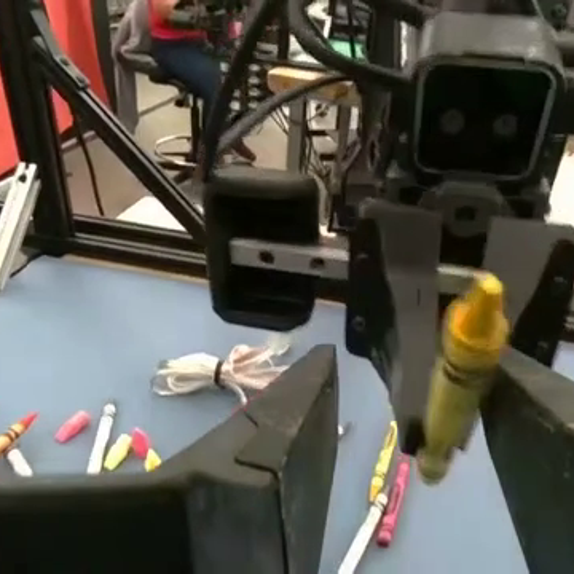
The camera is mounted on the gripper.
Approaching the orange-red crayon seen at column 16, row 429 to sweep it over to the yellow crayon seen at column 120, row 448: come at it from the left or right, in camera terms?
Answer:
Left.
If the orange-red crayon seen at column 16, row 429 were nudged slightly to the right in the image, would the gap between it and the yellow crayon seen at column 120, row 448 in the photo shrink?
Answer:
Yes.
